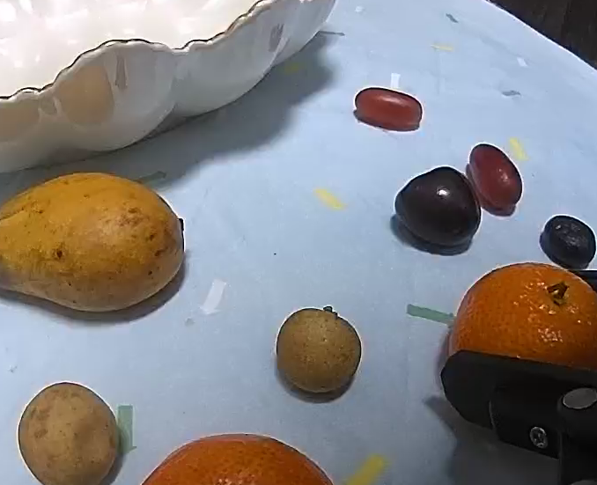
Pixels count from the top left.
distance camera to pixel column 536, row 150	9 in
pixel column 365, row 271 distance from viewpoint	7 in
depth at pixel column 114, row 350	6 in
